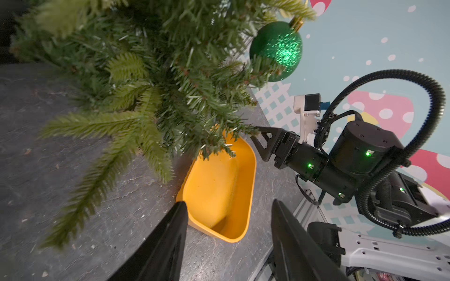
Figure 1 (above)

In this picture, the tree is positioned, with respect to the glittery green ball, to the left.
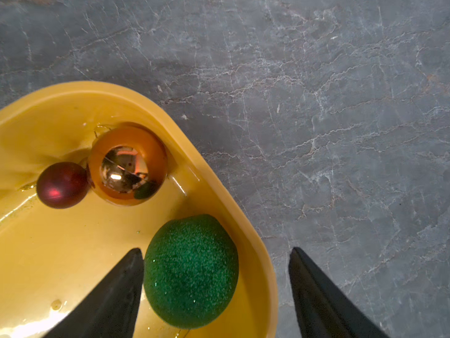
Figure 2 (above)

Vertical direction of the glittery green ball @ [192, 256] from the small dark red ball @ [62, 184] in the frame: down
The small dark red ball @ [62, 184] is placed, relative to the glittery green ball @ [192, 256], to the left in this shot.
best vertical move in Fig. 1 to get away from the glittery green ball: down
